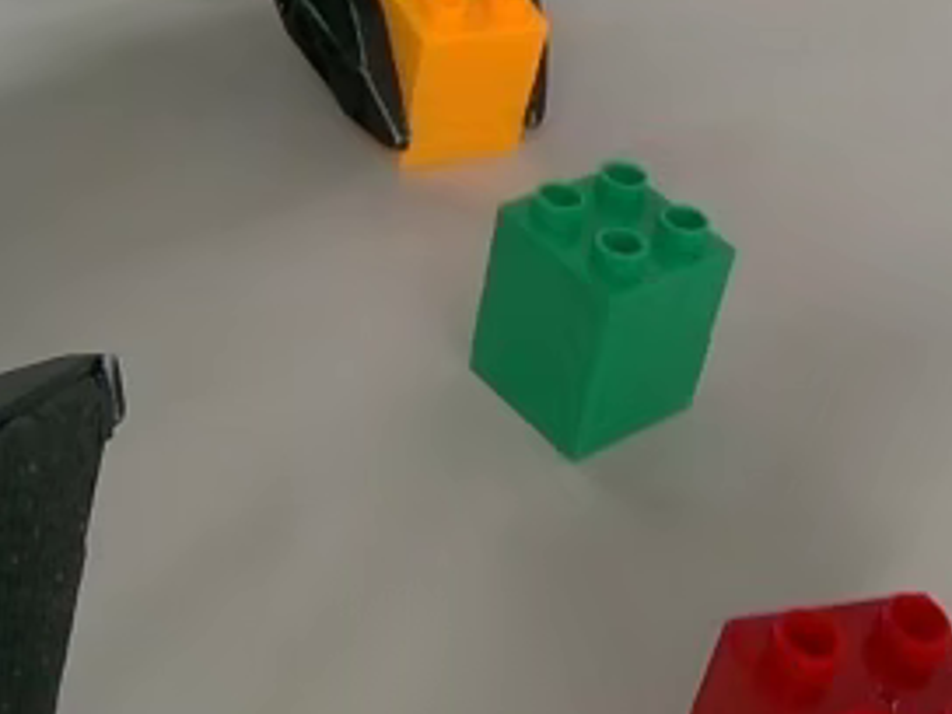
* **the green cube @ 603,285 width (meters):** 0.042
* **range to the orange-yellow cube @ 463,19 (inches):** 11.9
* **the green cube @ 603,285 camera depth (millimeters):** 232
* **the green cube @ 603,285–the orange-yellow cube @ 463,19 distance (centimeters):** 9.6
